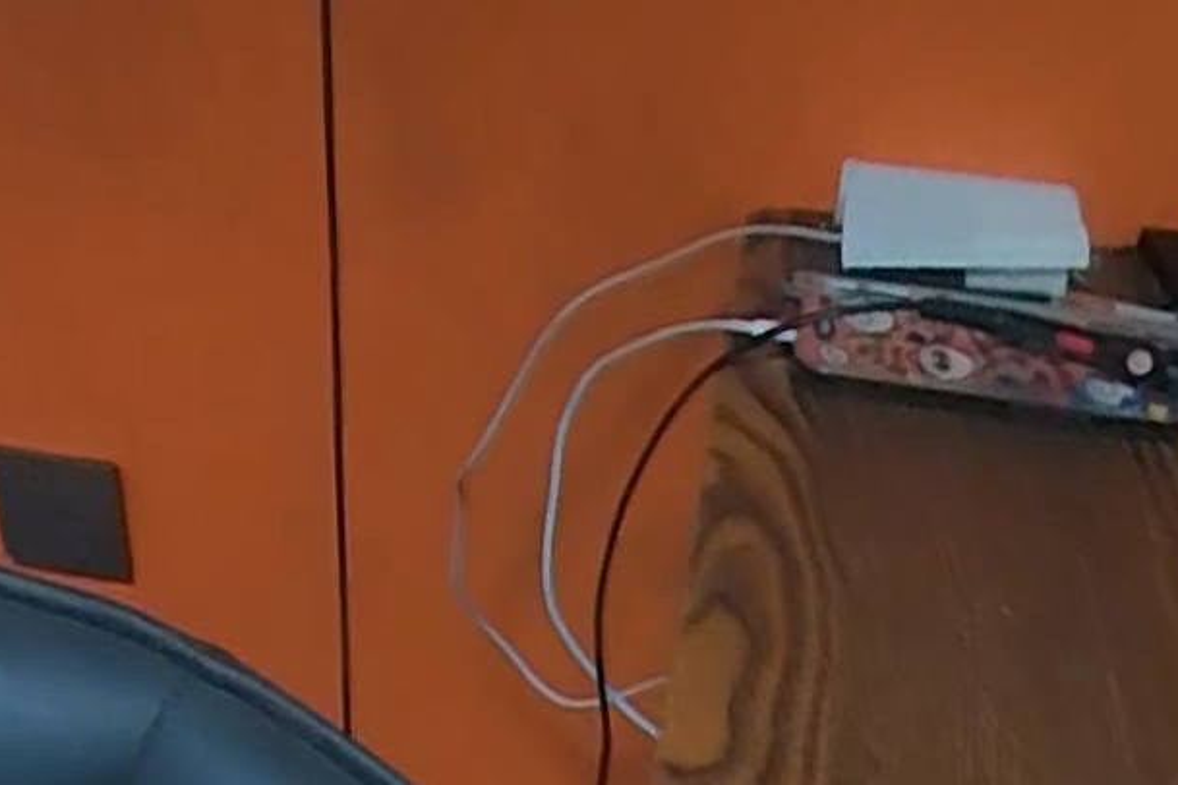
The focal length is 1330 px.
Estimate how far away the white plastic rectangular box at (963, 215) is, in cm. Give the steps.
Endpoints: (836, 215), (1083, 216)
Physical size ≈ 9.5 cm
Apparent size = √((1083 - 836)² + (216 - 215)²) = 247 px
Depth = focal length · physical size / apparent size = 1330 · 9.5 / 247 = 51.2 cm
